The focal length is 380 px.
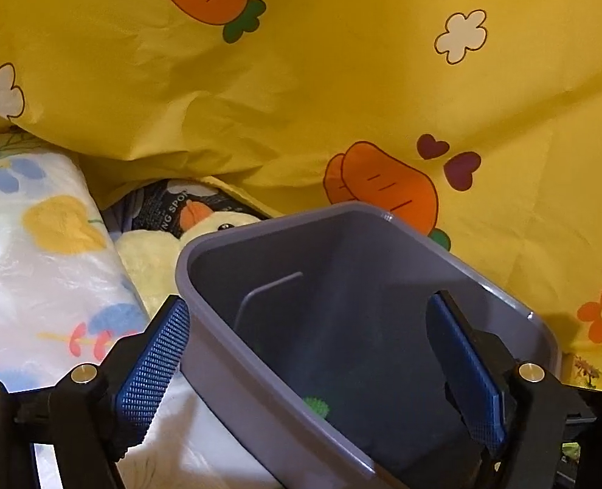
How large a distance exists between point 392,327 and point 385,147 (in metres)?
0.198

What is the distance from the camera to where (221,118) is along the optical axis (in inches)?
18.53

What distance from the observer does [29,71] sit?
247 mm

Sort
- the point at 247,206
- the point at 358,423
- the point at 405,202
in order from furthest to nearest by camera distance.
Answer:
1. the point at 247,206
2. the point at 405,202
3. the point at 358,423

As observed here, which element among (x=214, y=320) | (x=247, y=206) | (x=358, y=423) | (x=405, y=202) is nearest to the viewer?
(x=214, y=320)

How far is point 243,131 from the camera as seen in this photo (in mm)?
500

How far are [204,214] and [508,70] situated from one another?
1.185 feet

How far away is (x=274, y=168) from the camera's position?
0.536 meters

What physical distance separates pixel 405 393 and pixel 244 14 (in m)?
0.473

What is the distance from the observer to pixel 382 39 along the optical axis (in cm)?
38.3

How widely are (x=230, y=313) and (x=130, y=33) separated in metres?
0.315

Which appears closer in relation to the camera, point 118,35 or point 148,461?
point 148,461

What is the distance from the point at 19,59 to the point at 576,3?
1.749 feet

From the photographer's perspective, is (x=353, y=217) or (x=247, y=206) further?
(x=247, y=206)

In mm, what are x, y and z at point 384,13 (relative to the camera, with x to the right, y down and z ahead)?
(100, -273, 371)

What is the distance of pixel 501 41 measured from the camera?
0.293m

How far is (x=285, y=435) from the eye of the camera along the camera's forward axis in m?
0.164

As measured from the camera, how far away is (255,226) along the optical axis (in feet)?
0.805

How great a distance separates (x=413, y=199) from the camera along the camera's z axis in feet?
1.466

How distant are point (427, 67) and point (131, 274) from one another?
375 mm

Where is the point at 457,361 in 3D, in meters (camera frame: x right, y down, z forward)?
(0.040, 0.031, 0.087)

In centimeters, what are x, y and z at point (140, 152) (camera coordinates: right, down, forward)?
(-19.9, -11.0, 41.7)

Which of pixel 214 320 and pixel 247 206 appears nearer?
pixel 214 320
